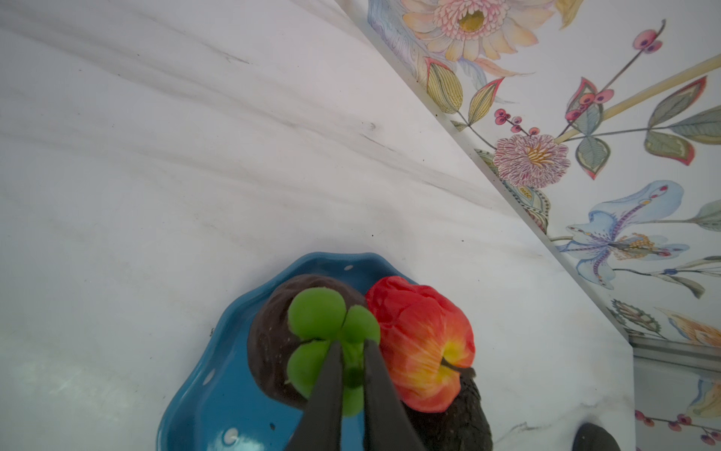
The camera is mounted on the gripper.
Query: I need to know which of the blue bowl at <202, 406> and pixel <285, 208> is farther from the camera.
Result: pixel <285, 208>
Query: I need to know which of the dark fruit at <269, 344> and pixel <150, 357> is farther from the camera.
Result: pixel <150, 357>
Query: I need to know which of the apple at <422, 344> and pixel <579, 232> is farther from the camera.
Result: pixel <579, 232>
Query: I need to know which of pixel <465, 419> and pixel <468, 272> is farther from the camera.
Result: pixel <468, 272>
